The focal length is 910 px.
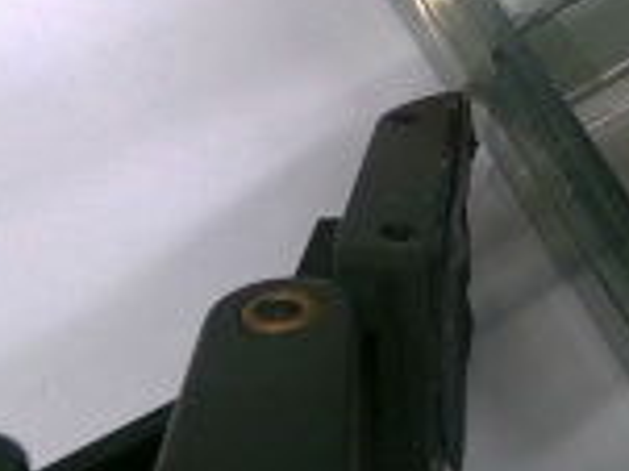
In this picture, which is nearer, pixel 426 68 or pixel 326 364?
pixel 326 364

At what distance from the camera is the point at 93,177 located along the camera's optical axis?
11.8 centimetres

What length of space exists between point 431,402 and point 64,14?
0.256ft

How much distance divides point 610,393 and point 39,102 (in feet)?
0.26

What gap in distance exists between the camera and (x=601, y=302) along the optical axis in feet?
0.33

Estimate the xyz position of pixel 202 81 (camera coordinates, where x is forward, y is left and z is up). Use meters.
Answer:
(0.118, 0.013, 0.019)

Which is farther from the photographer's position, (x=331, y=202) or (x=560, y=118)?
(x=331, y=202)

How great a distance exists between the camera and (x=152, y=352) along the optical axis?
11.3cm

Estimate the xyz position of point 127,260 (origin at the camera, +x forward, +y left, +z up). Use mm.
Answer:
(115, 21, -3)

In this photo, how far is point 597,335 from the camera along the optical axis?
10.5cm

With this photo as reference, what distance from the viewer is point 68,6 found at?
12.3 centimetres

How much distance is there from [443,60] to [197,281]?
0.130 feet

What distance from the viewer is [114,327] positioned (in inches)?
4.48

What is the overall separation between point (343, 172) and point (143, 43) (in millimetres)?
30

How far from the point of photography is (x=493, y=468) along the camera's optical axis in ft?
0.34

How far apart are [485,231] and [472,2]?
42 millimetres

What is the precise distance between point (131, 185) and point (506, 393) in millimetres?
52

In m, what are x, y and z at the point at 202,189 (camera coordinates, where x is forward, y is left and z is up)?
(0.116, 0.013, 0.006)

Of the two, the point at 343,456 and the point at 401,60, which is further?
the point at 401,60

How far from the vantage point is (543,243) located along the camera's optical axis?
0.355 ft

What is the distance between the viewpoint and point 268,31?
119 mm
